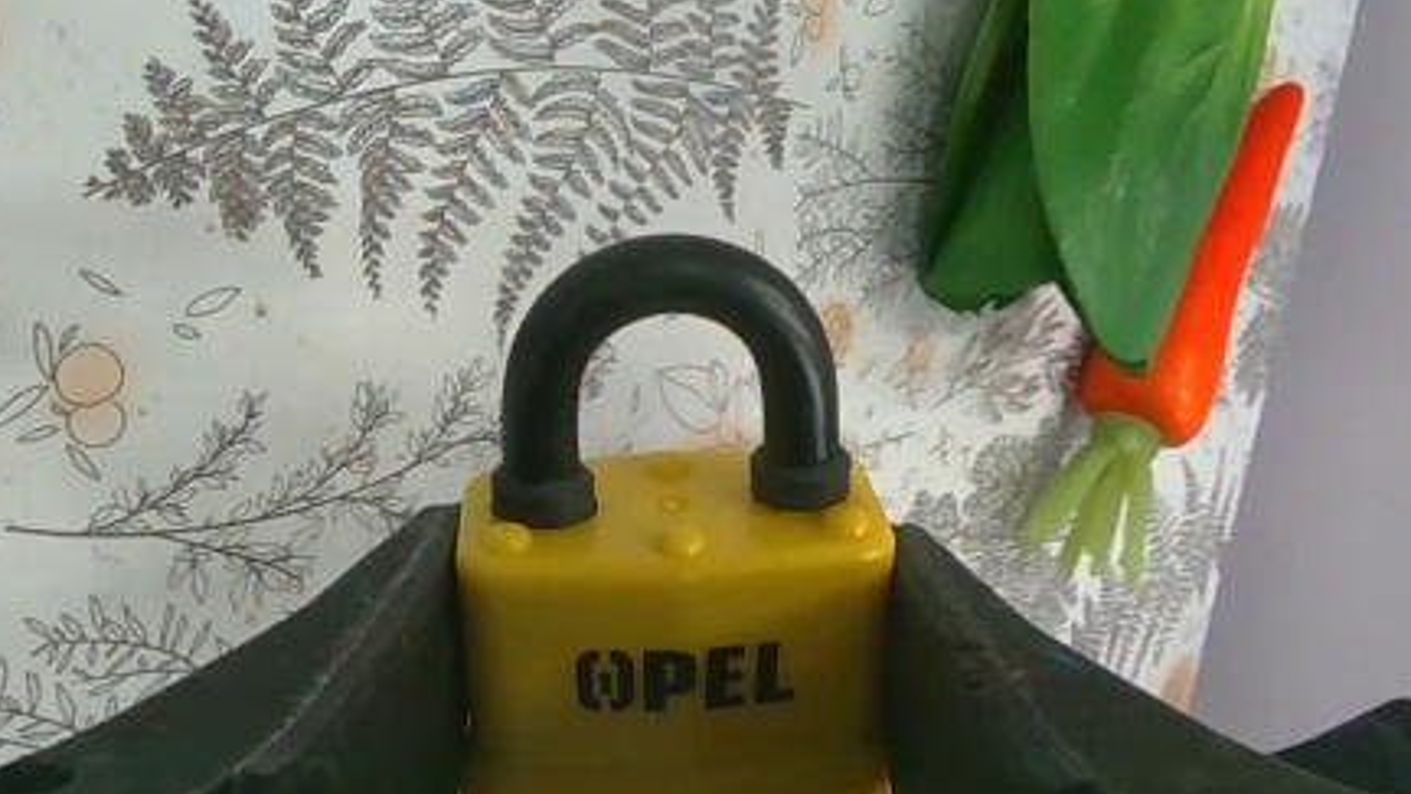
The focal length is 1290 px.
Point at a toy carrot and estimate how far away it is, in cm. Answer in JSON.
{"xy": [1154, 410], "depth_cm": 40.8}
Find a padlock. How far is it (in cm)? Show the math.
Position in the image: (674, 606)
Edge pixels: (458, 544), (893, 544)
Span in the image = 893 - 458 = 435 px
Real span ≈ 4.2 cm
Depth = focal length × real span / span in the image = 1290 × 4.2 / 435 = 12.5 cm
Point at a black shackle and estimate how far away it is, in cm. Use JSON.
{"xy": [667, 272], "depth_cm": 11.7}
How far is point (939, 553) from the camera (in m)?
0.13
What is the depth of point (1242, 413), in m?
0.56
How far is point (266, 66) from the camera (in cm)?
20.0
